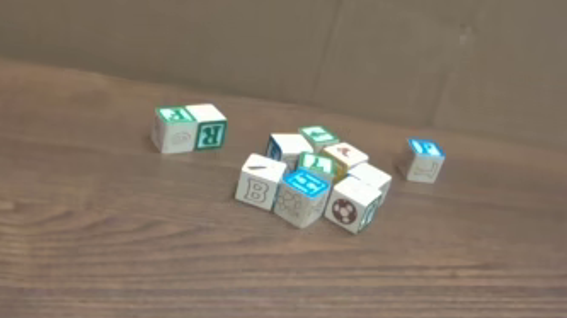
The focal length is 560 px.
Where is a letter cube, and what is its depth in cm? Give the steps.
Pixel: (263, 170)
Opposite edges: (251, 203), (267, 158)
Span in the image = sqrt((267 - 251)^2 + (203 - 158)^2) = 48 px
True span: about 3.8 cm
Depth = focal length * true span / span in the image = 560 * 3.8 / 48 = 44.3 cm
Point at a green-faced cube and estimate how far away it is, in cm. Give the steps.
Pixel: (176, 123)
Opposite edges: (174, 107), (174, 152)
Span in the image = 152 - 107 = 45 px
True span: about 3.9 cm
Depth = focal length * true span / span in the image = 560 * 3.9 / 45 = 48.5 cm
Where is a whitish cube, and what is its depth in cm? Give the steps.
Pixel: (353, 199)
Opposite edges: (332, 194), (373, 214)
Span in the image = sqrt((373 - 332)^2 + (214 - 194)^2) = 46 px
True span: about 3.6 cm
Depth = focal length * true span / span in the image = 560 * 3.6 / 46 = 43.8 cm
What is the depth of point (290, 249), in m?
0.404
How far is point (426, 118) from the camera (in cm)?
66.0
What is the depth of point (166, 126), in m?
0.474
